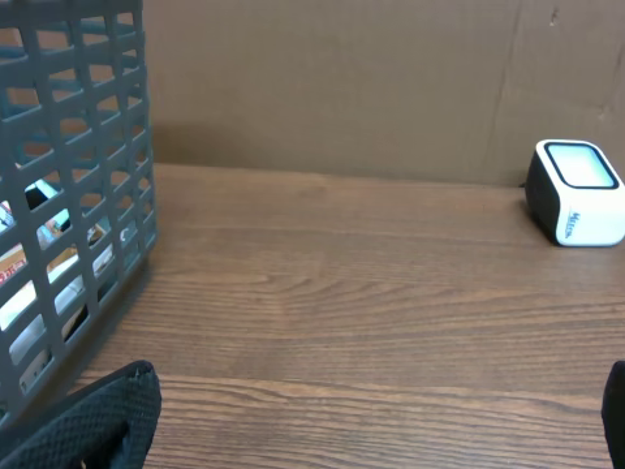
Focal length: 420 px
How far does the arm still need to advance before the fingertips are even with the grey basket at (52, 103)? 17.1 centimeters
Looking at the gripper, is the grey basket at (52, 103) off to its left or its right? left
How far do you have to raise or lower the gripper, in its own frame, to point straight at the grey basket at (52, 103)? up: 3.6 centimeters
